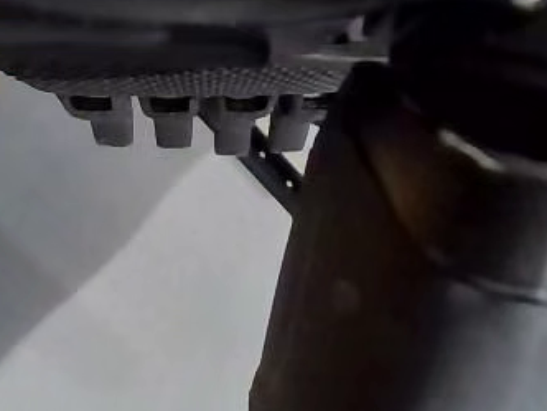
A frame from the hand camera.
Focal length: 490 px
So how far away from us is the point at (396, 192) in this picture? Roughly is fine.
roughly 6 cm

Quick check: how far is the point at (429, 198) from the point at (331, 116)? Roughly is fine.
roughly 2 cm

how far is the point at (313, 238) from the point at (81, 51) in real life
Roughly is fine.
roughly 4 cm

Is it the case that the point at (429, 198) is closer to the camera than the point at (336, 83)? Reply YES or NO.
YES

Looking at this photo, what's the depth of the point at (252, 2)? Roughly is fine.
roughly 5 cm

How far is the point at (336, 83) from the point at (396, 192)? Roughly is fine.
roughly 4 cm

The point at (81, 51) — depth? Roughly is fine.
roughly 6 cm

